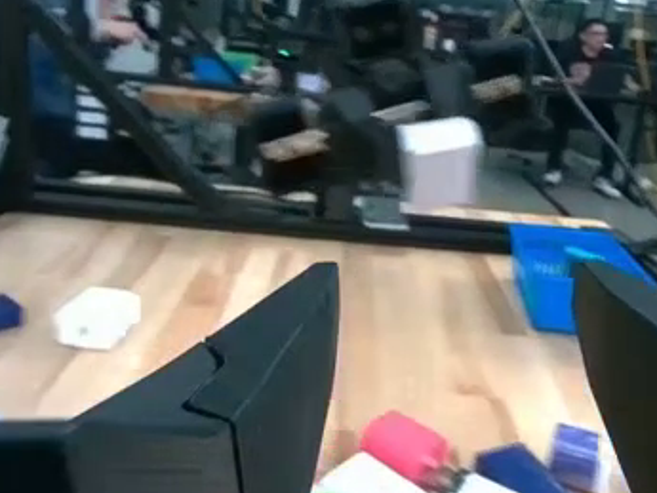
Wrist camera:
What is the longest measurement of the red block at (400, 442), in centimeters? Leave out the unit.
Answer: 4.6
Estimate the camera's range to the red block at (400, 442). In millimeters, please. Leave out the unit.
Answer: 343
